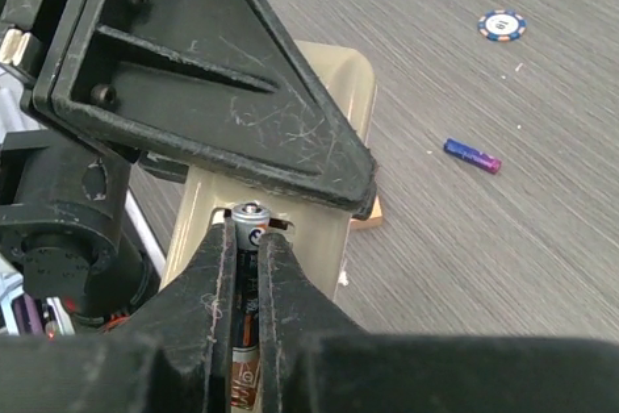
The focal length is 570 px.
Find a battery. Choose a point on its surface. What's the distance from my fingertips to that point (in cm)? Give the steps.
Where the fingertips would meet: pixel (247, 244), depth ≈ 14.9 cm
Battery: pixel (250, 216), depth ≈ 14.2 cm
Forward = object depth - fingertip depth = 14.2 - 14.9 = -0.7 cm
Right of the fingertips ≈ 0.1 cm
Down from the fingertips ≈ -0.8 cm
Distance = sqrt(forward^2 + right^2 + down^2) = sqrt((-0.7)^2 + 0.1^2 + (-0.8)^2) = 1.1 cm
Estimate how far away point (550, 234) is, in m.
0.388
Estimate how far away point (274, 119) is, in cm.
14.8
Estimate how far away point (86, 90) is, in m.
0.145
